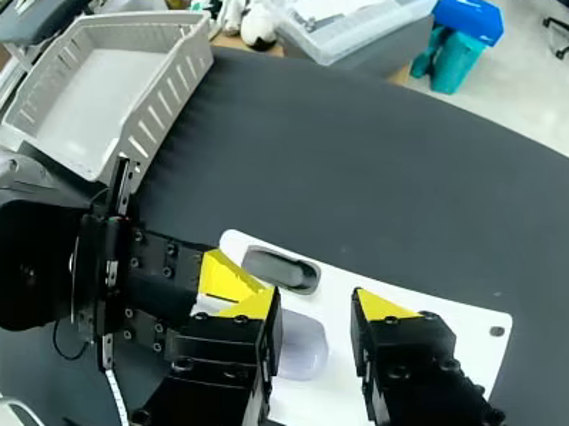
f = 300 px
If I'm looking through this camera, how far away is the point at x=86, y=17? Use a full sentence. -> The distance between the lens and the point at x=86, y=17 is 37.2cm.
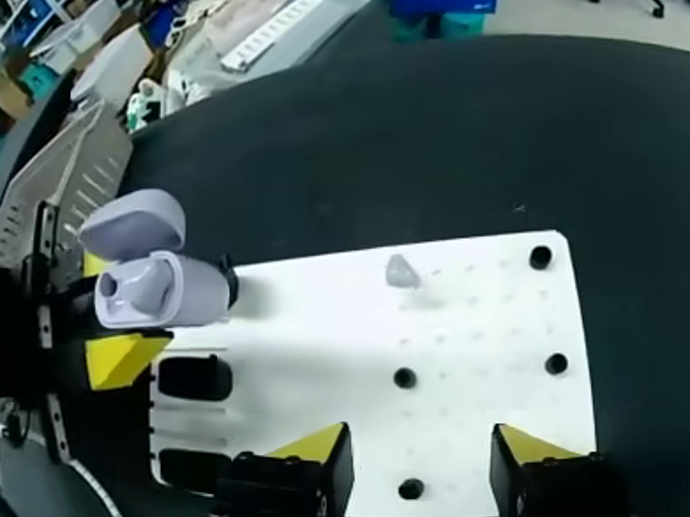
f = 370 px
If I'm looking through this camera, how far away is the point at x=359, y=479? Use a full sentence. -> The distance between the lens and the point at x=359, y=479 is 17.9cm.
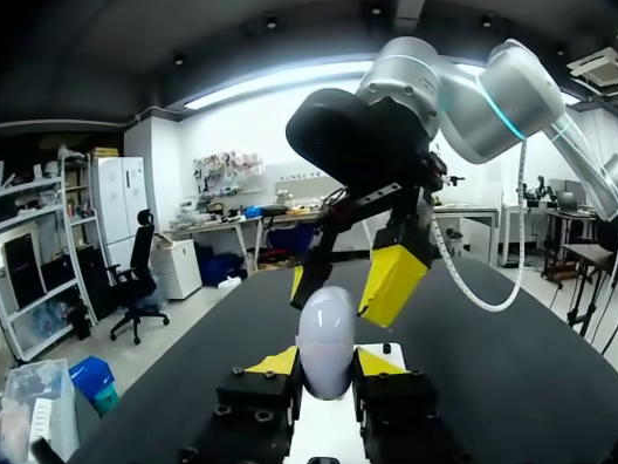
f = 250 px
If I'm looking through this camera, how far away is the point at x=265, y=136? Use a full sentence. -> The distance between the lens and the point at x=265, y=136 is 317.1cm.
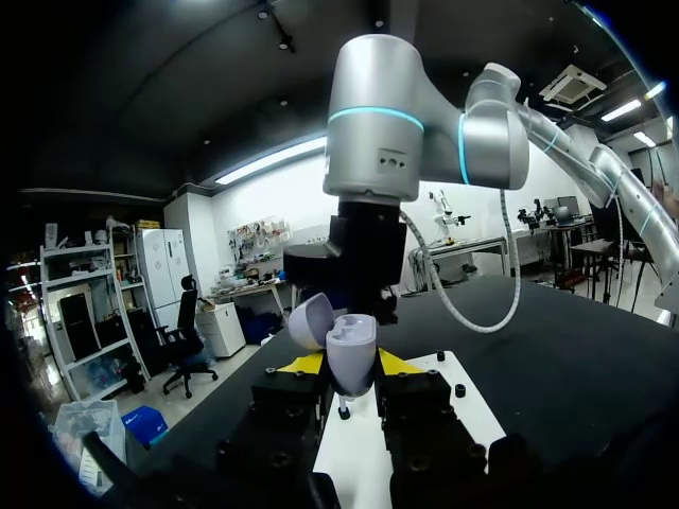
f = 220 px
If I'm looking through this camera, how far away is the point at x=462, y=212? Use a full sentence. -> The distance between the lens and the point at x=462, y=212 is 275.7cm.
